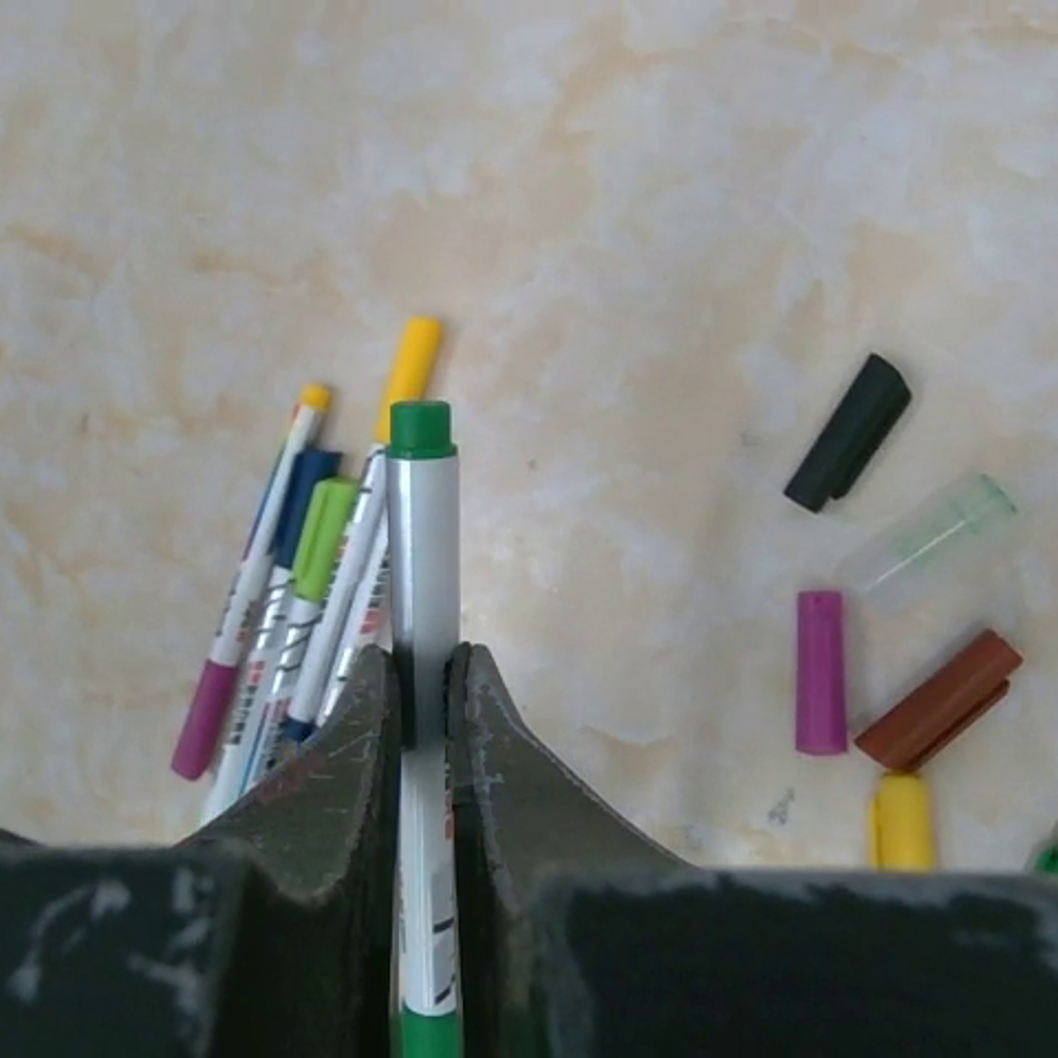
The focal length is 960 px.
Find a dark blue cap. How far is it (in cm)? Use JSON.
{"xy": [314, 463], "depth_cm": 31.3}
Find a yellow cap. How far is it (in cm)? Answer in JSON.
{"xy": [417, 347], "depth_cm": 30.0}
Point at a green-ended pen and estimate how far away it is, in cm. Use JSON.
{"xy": [424, 468], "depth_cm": 13.5}
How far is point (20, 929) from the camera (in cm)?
3.3
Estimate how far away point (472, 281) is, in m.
0.30
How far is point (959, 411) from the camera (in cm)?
23.7
